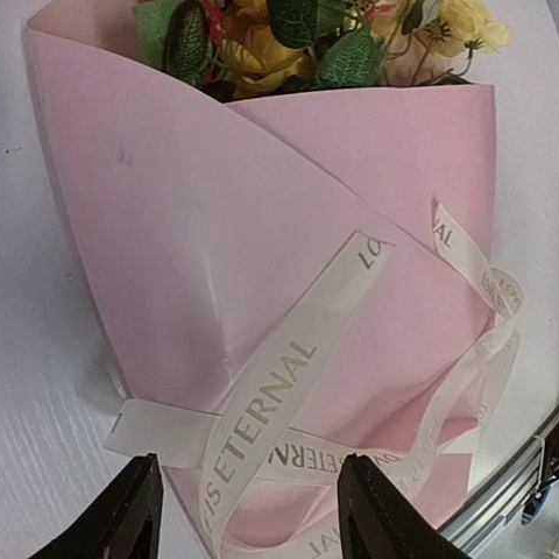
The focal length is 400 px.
Input: Measure how far the pink paper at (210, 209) is from the gripper's fingertips. In centimeters, please. No need to be exact. Digits only.
Output: 8
